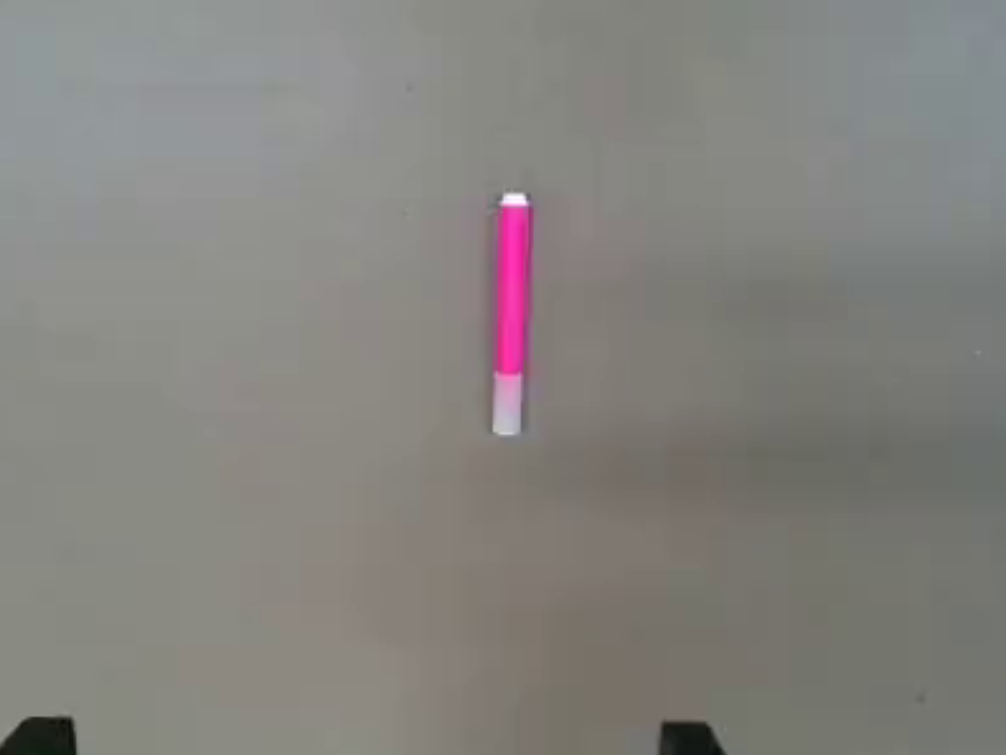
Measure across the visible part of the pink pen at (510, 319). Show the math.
Actual size ≈ 13.4 cm
Opposite edges: (507, 436), (515, 194)
Size in pixels = √((515 − 507)² + (436 − 194)²) = 242 px
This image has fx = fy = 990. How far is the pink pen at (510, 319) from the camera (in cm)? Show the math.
Depth = focal length × actual size ÷ size in pixels = 990 × 13.4 ÷ 242 = 54.8 cm
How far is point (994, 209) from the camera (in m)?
0.527
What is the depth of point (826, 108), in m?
0.518
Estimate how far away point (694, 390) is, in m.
0.557
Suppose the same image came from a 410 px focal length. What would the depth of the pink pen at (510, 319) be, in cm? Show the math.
Depth = focal length × actual size ÷ size in pixels = 410 × 13.4 ÷ 242 = 22.7 cm
